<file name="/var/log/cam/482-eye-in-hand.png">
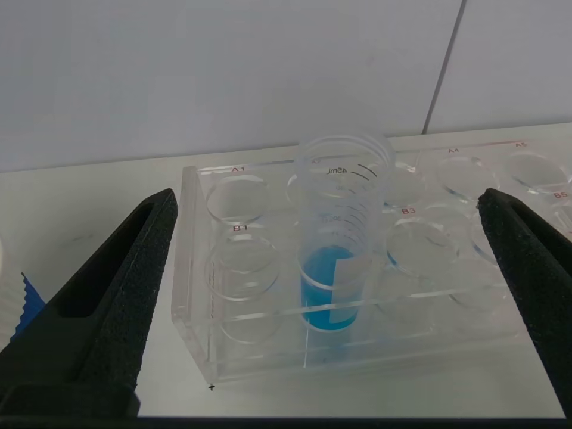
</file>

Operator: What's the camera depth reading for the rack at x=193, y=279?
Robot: 15.7 centimeters
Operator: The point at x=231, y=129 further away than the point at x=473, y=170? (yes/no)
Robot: yes
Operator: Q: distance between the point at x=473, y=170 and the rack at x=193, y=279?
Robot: 14.6 centimeters
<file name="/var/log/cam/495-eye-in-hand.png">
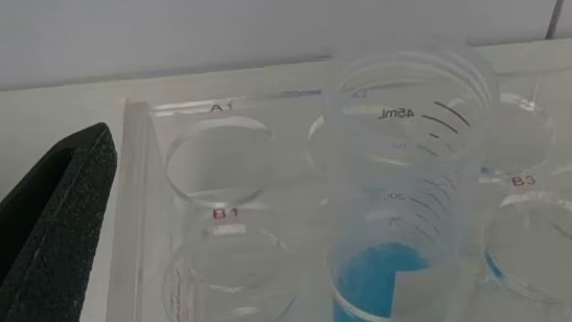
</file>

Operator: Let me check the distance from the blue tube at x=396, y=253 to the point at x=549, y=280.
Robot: 4.7 centimeters
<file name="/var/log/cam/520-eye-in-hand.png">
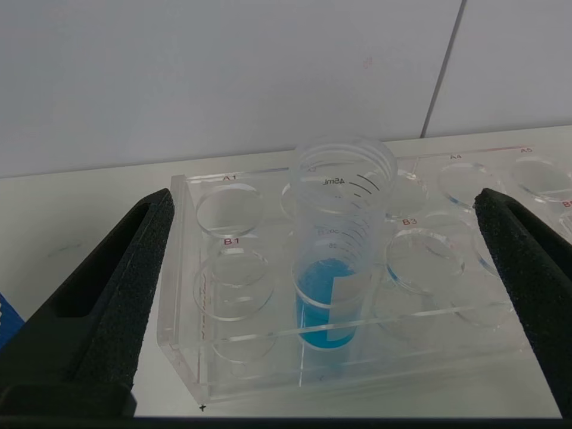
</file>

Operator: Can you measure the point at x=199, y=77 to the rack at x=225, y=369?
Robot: 17.9 centimeters
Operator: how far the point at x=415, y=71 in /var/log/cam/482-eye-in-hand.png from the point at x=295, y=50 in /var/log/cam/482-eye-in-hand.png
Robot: 9.1 centimeters
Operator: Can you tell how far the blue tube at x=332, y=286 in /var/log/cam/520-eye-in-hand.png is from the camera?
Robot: 13.6 centimeters
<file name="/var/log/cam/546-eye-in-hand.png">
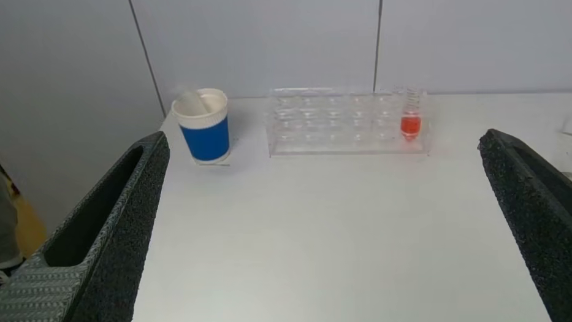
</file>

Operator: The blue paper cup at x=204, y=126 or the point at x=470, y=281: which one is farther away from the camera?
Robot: the blue paper cup at x=204, y=126
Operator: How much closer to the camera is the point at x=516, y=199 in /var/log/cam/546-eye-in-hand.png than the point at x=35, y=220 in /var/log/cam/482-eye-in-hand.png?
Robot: 17.2 centimeters
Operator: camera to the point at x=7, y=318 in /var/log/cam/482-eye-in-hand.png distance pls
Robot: 13.4 centimeters
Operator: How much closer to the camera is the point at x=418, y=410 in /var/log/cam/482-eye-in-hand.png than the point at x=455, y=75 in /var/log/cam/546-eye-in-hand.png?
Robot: 48.3 centimeters
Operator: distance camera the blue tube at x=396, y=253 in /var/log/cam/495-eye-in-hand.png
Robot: 14.6 centimeters
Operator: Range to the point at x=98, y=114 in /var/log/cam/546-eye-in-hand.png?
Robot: 82.3 centimeters
